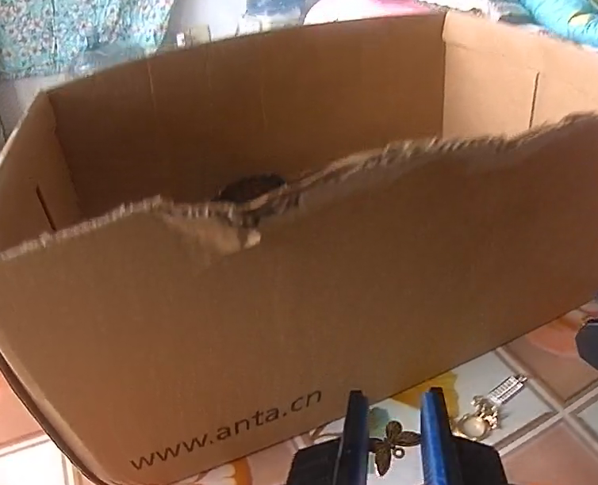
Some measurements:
**Which is closer to the camera if you compare the cardboard box at (307, 303) and the small silver bar clip at (507, 389)?**
The cardboard box

**Find the real distance, not the image one, between point (121, 226) and the small silver bar clip at (507, 389).**
0.170 m

**Tell which is farther away: point (446, 484) or point (474, 21).**
Point (474, 21)

**How far back from the lens is point (377, 208)?**
0.144 m

**Point (572, 100) — depth?**
0.256 m

**Determine whether point (123, 338) is located at a distance greater than 0.08 m from the camera. Write 1 for yes and 0 for no.**
1

**Assess if point (121, 226) is at a larger distance from the camera than point (294, 137). Write 1 for yes and 0 for no.**
0

**What distance is there between the cardboard box at (307, 303) and point (377, 208)?**
0.038 m

